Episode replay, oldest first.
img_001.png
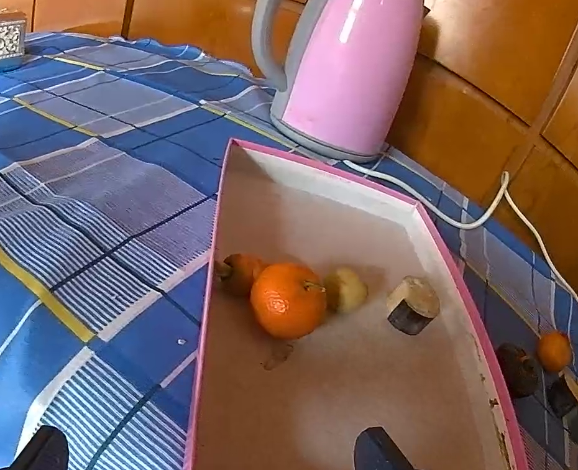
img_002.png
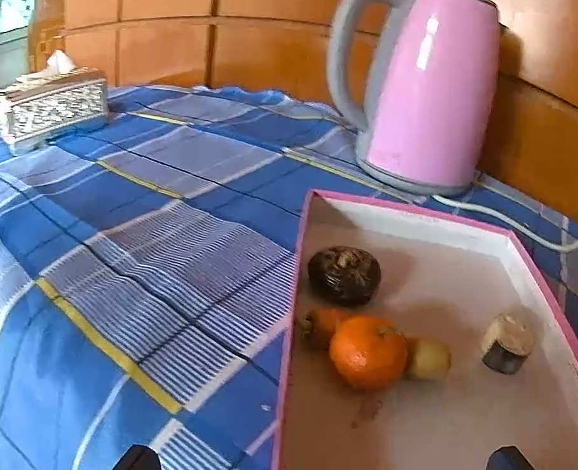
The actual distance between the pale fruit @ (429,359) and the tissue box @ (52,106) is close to 0.576 m.
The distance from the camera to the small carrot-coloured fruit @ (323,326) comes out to 0.200 m.
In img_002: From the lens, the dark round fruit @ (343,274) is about 0.233 m away.
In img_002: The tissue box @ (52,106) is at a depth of 0.479 m.
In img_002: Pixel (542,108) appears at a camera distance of 0.446 m.
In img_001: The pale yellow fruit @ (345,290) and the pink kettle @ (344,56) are 0.273 m apart.
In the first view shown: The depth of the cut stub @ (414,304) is 0.229 m.
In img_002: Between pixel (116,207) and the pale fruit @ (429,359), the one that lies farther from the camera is pixel (116,207).
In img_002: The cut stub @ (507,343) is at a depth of 0.197 m.
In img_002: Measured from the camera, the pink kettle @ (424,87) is 0.361 m away.
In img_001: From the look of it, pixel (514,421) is 0.177 m from the camera.
